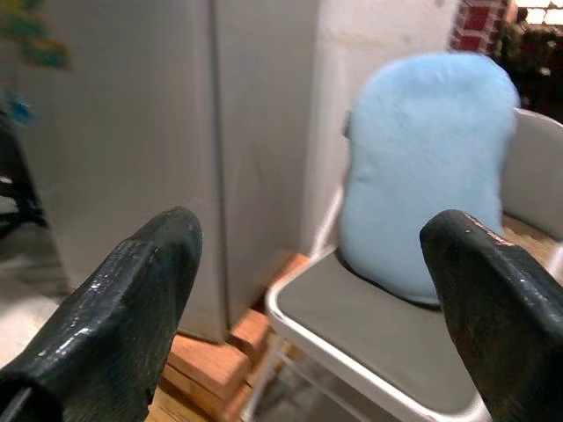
(1) need distance the spot at [339, 72] to the spot at [295, 157]
(in mm)
Solution: 238 mm.
(2) Camera distance of the spot at [347, 58] in mm?
Solution: 854 mm.
(3) What's the distance from my viewpoint to the spot at [187, 410] in mm?
Solution: 868 mm.
(4) The spot at [263, 337] is how far from the camera in mm?
Solution: 859 mm.
